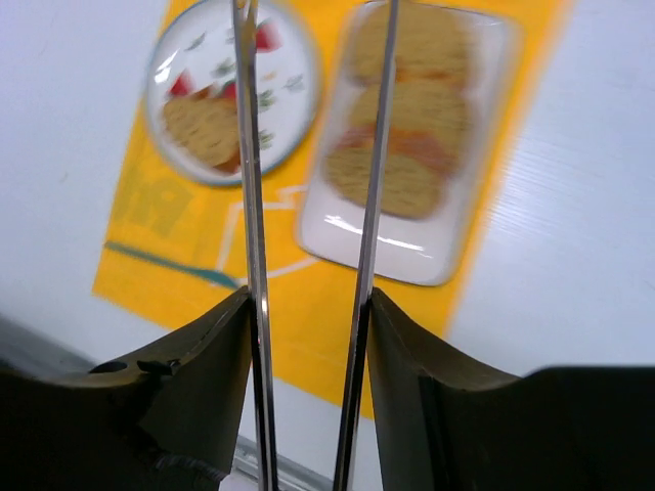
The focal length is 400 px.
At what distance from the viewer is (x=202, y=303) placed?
0.461 m

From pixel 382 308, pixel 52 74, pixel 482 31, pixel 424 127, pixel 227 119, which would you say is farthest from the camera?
pixel 52 74

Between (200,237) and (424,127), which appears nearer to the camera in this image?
(424,127)

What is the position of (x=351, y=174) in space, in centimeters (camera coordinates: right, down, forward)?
(2.2, -7.2, 37.4)

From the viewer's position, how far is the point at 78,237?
506 mm

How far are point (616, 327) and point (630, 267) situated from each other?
5.6cm

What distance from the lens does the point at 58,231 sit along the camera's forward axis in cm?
51.4

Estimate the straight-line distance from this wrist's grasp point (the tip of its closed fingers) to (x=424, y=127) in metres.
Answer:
0.243

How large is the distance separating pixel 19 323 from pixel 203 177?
1.118 ft

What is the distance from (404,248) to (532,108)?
17.7cm

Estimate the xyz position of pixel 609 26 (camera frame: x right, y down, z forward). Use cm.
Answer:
(25.3, -20.3, 35.7)

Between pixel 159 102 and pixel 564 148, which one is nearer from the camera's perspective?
pixel 564 148

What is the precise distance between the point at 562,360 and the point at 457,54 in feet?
0.966

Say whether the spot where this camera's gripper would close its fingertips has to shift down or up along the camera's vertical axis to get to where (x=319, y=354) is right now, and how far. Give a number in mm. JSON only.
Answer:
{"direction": "down", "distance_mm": 93}

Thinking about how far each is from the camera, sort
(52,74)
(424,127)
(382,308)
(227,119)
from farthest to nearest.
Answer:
1. (52,74)
2. (227,119)
3. (424,127)
4. (382,308)

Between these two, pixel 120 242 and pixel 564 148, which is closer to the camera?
pixel 564 148

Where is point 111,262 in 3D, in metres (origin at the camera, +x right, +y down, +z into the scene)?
(-0.268, 0.013, 0.492)

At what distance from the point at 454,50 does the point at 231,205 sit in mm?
270

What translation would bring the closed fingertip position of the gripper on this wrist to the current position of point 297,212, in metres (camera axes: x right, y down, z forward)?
(-0.026, -0.058, 0.278)

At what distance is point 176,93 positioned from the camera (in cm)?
45.6

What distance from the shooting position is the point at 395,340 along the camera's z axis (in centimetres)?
9.5

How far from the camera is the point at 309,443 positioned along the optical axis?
435 mm

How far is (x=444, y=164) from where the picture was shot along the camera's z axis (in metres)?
0.340

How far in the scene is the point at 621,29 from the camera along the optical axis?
1.163 feet

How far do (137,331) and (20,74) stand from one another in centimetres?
37.8

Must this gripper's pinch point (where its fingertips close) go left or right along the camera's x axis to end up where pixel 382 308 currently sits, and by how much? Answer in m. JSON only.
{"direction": "right", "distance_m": 0.023}

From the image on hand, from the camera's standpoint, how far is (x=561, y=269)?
1.215 feet
